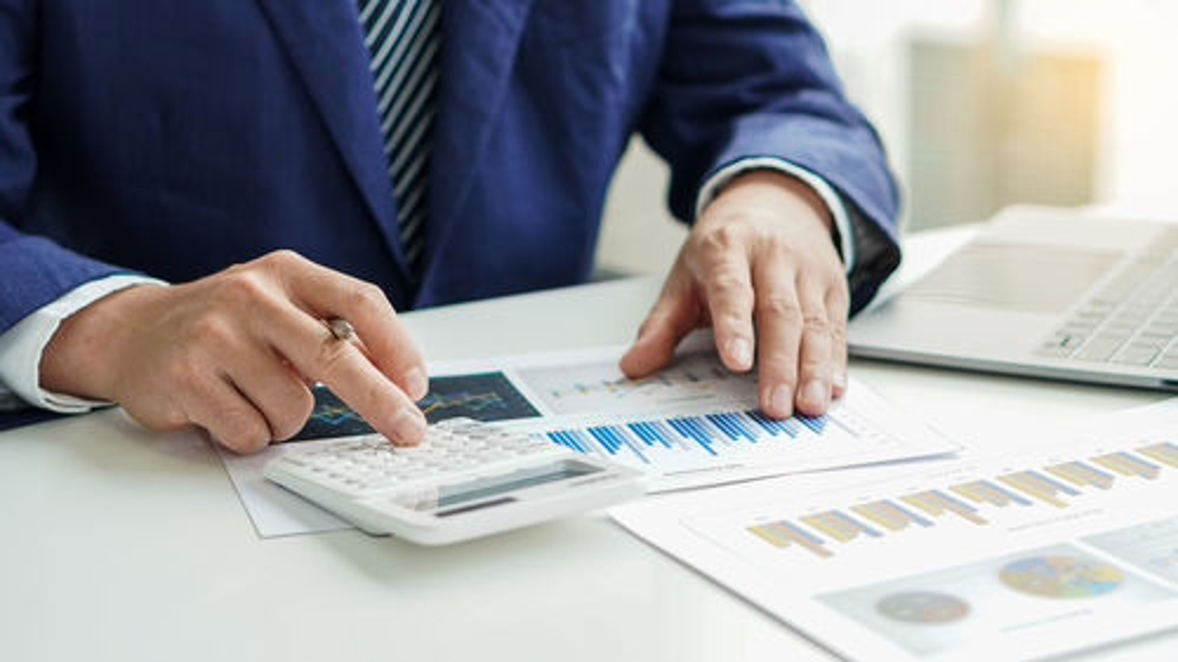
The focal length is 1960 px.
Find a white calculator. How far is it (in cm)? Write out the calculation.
Pixel: (448, 481)
Edges: (265, 472), (642, 486)
Apparent size = sqrt((642 - 265)^2 + (486 - 472)^2) = 377 px
Actual size ≈ 14.0 cm
Depth = focal length * actual size / apparent size = 1960 * 14.0 / 377 = 72.8 cm
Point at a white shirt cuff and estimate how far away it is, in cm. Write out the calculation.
Pixel: (795, 173)
Edges: (717, 170), (849, 220)
Apparent size = sqrt((849 - 717)^2 + (220 - 170)^2) = 141 px
Actual size ≈ 7.7 cm
Depth = focal length * actual size / apparent size = 1960 * 7.7 / 141 = 107.0 cm
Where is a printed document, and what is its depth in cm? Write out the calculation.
Pixel: (618, 422)
Edges: (222, 451), (950, 444)
Apparent size = sqrt((950 - 222)^2 + (451 - 444)^2) = 728 px
Actual size ≈ 31.0 cm
Depth = focal length * actual size / apparent size = 1960 * 31.0 / 728 = 83.5 cm
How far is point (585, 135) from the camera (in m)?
1.196
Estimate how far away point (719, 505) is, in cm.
74.3
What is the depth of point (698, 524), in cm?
72.6
